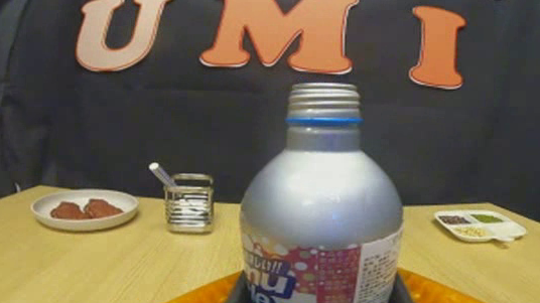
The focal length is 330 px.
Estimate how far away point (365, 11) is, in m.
0.65
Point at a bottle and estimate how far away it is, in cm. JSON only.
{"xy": [320, 200], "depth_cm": 10.5}
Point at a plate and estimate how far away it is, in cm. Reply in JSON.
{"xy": [79, 195], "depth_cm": 53.4}
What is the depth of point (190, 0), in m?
0.64
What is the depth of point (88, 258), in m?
0.34
